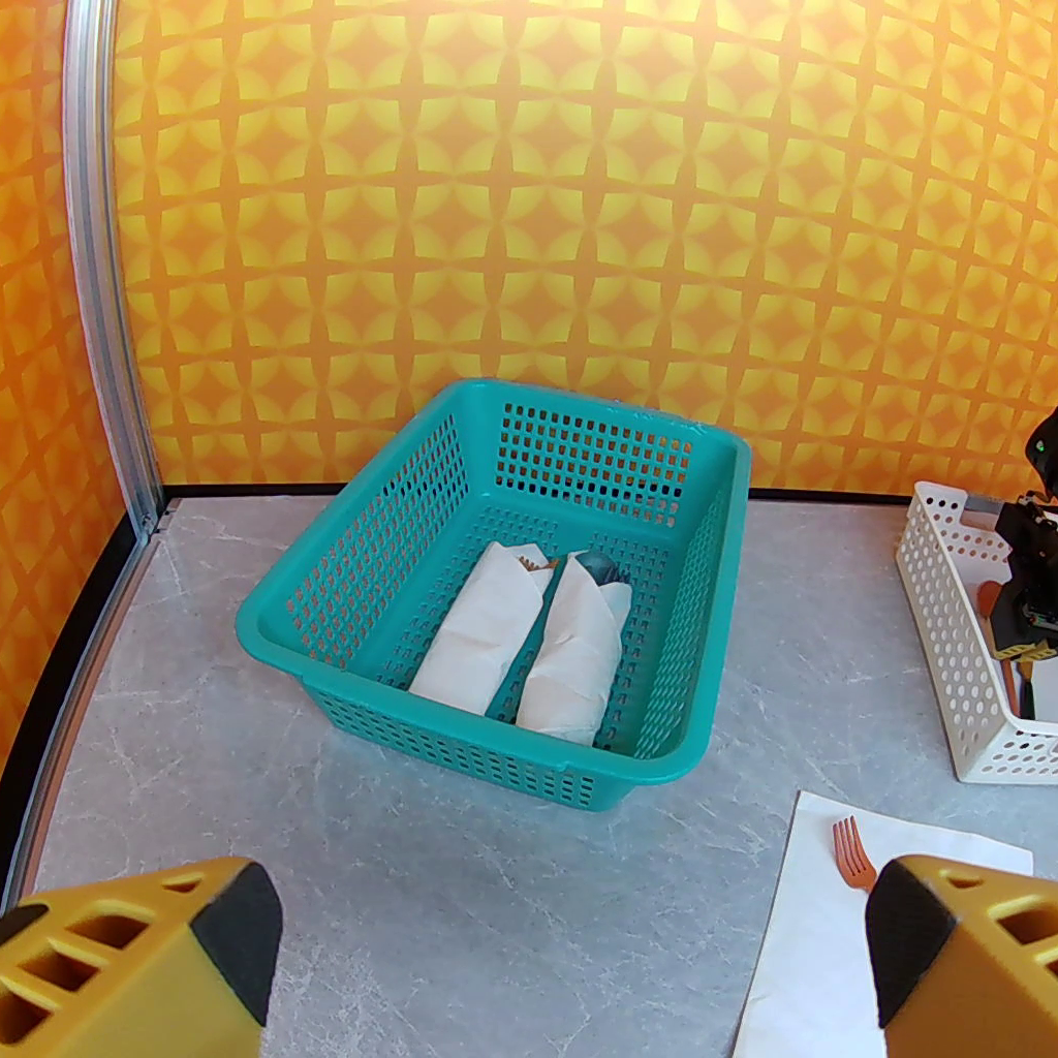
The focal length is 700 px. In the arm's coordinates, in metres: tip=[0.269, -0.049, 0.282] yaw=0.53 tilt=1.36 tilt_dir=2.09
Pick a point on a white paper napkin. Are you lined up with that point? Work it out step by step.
White paper napkin: at (810, 1000)
Where the gripper would land, going straight down: below the image
Gap right in the image ≈ 0.174 m
Gap up in the image ≈ 0.030 m
Image right, in the arm's axes = (cos(yaw), sin(yaw)) = (cos(0.53), sin(0.53)) = (0.863, 0.506)
Image up, in the arm's axes = (-sin(yaw), cos(yaw)) = (-0.506, 0.863)
Move = gap right * image right + gap up * image up = 0.174 * (0.863, 0.506) + 0.030 * (-0.506, 0.863) = (0.135, 0.114) m
New position = tip + move = (0.269, -0.049) + (0.135, 0.114) = (0.404, 0.065) m
Length of the move = sqrt(0.135^2 + 0.114^2) = 0.177 m
Lined up (within 0.02 m)? 0.177 >= 0.02, so no
